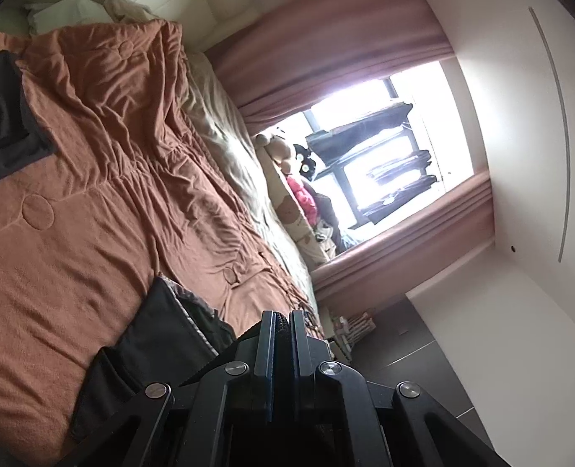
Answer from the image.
In this image, the depth of the small black garment at (161, 335) is roughly 1.1 feet.
The point at (342, 187) and the orange blanket at (68, 231) differ in depth, and the closer of them is the orange blanket at (68, 231).
Between the point at (317, 287) and the point at (196, 441), the more distant from the lens is the point at (317, 287).
In camera coordinates, the point at (437, 96) has a depth of 5.7 feet.
Checking the point at (281, 142) against the point at (220, 217), the farther from the camera turns out to be the point at (281, 142).
The camera is separated from the point at (392, 240) by 6.5 feet.
